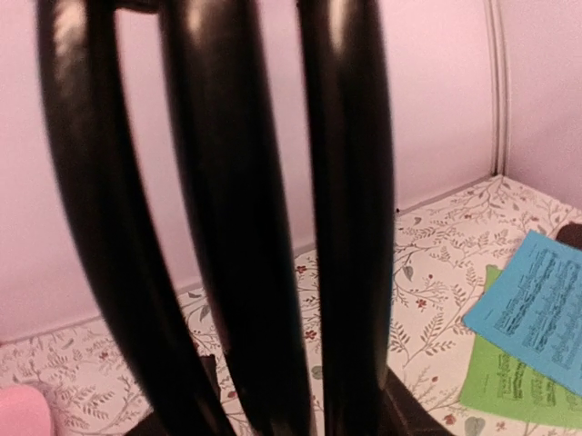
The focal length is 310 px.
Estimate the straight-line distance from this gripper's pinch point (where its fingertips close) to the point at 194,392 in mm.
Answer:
49

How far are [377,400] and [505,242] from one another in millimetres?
453

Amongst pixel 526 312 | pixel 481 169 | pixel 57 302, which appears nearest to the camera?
pixel 526 312

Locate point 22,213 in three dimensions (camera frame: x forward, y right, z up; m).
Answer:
(0.352, -0.405, 0.000)

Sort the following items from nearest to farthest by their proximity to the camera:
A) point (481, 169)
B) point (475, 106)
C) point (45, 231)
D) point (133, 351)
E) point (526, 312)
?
point (133, 351)
point (526, 312)
point (45, 231)
point (475, 106)
point (481, 169)

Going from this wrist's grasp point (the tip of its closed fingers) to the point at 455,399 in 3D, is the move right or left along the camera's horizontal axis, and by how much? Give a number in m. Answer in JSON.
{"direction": "right", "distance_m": 0.154}

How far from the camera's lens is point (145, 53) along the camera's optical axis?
338 mm

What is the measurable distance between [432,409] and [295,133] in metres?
0.391

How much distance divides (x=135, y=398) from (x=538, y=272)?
527 mm

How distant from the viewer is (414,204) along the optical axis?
567mm

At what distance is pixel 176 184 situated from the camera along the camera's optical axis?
0.422 metres

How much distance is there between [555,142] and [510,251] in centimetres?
29.9

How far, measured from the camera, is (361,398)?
0.174 ft

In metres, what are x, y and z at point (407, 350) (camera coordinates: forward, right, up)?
(0.288, 0.125, -0.143)

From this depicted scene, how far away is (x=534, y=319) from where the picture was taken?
262mm

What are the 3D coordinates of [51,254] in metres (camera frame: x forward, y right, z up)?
(0.390, -0.375, -0.064)

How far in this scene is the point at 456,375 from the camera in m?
0.244

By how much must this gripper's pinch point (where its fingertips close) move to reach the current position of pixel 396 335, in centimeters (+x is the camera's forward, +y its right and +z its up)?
(21.5, 11.8, -8.2)

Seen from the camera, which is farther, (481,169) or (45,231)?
(481,169)

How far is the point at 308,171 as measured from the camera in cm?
47.6

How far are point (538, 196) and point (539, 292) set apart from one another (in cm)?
27.9

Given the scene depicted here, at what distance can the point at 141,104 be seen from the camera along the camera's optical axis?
0.363 m

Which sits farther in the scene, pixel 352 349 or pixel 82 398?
pixel 82 398

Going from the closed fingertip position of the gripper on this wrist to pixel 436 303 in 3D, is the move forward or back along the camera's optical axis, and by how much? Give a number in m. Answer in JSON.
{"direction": "forward", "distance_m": 0.238}

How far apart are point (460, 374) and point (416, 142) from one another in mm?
403

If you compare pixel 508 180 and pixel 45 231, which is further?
pixel 508 180

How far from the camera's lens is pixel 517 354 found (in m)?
0.235
